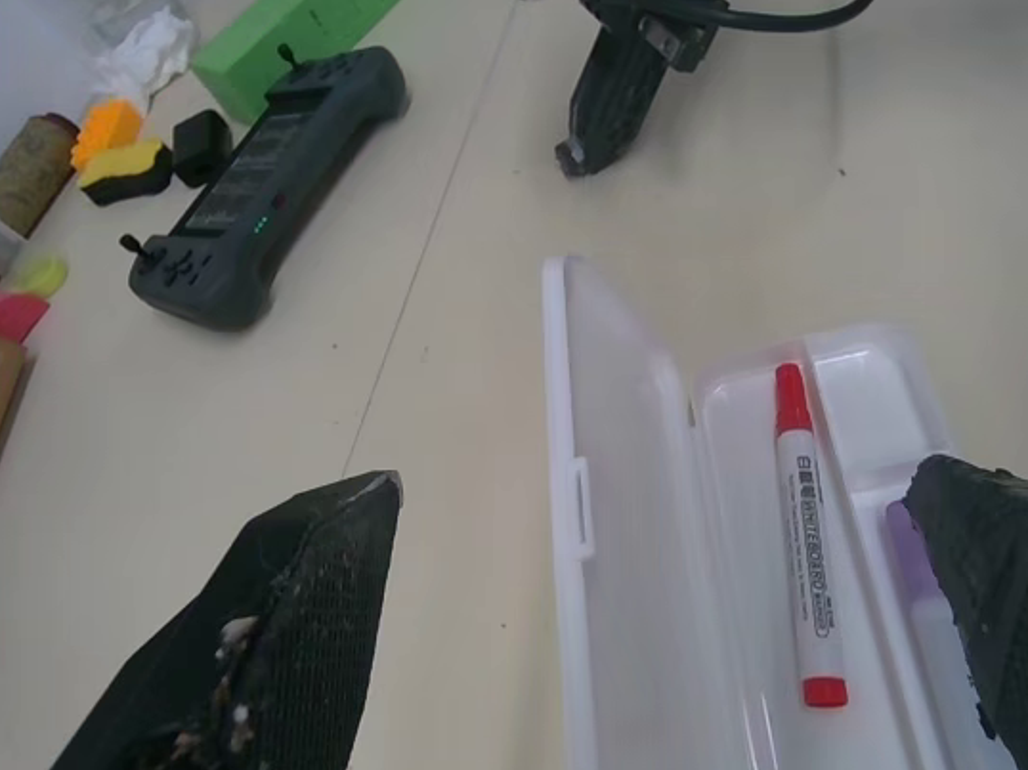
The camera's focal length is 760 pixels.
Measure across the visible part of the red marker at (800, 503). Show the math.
Actual size ≈ 13.1 cm
Endpoints: (783, 366), (826, 707)
Size in pixels = sqrt((826 - 783)^2 + (707 - 366)^2) = 344 px
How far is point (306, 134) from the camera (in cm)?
47.1
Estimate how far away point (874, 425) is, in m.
0.288
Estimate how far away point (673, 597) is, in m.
0.245
